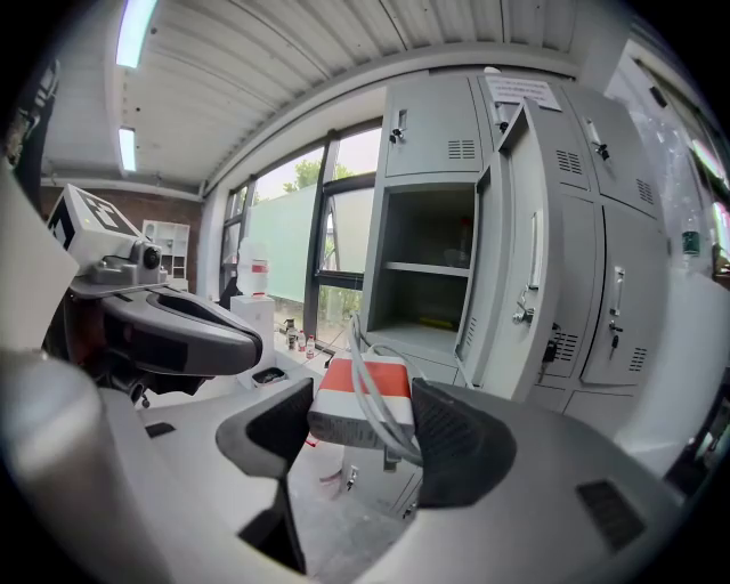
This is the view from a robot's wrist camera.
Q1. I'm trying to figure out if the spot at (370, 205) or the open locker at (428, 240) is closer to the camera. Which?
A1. open locker at (428, 240)

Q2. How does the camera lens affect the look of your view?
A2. Fisheye distortion with dark corners

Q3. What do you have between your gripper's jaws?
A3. A red-and-white box with a grey cable

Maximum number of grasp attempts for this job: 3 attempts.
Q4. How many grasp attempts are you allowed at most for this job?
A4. I am allowed at most 3 grasp attempts.

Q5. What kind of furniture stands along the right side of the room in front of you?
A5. Grey metal lockers

